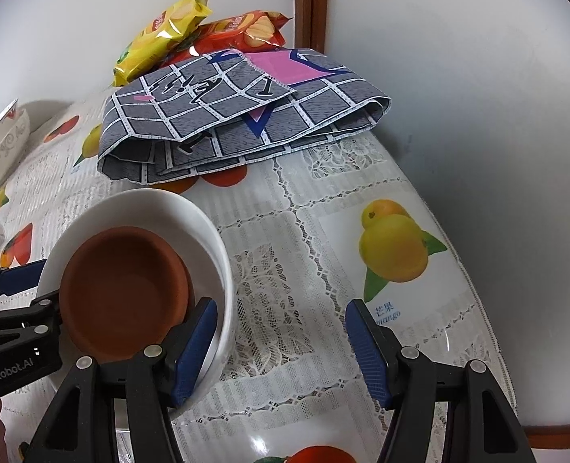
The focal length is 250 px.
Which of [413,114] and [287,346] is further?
[413,114]

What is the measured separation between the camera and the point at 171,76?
0.714 feet

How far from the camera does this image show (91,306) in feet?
0.312

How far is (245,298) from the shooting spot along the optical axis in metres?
0.146

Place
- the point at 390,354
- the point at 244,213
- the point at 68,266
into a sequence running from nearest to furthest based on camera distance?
1. the point at 390,354
2. the point at 68,266
3. the point at 244,213

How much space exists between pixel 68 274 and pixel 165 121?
0.492 ft

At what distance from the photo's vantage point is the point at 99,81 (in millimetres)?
332

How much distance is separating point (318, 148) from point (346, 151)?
0.025m

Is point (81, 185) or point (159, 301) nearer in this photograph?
point (159, 301)

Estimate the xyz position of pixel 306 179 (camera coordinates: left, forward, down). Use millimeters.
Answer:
(-17, 190, -40)

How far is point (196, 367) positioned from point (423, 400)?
0.248ft

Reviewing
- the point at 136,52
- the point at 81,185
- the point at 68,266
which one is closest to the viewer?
the point at 68,266

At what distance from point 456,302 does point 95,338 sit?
0.709 ft

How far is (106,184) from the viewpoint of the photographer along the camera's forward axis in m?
0.193

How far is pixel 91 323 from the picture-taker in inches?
3.56

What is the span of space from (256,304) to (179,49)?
36.6 cm

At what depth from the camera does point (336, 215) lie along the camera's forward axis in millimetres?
172

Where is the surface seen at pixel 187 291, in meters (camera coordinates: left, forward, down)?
(0.046, 0.109, 0.028)

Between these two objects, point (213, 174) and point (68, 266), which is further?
point (213, 174)

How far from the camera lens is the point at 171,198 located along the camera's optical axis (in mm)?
115

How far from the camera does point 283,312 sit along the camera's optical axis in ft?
0.460

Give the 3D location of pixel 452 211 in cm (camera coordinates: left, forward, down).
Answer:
(-23.5, 29.3, -3.0)

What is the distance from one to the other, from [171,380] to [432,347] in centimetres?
14.2
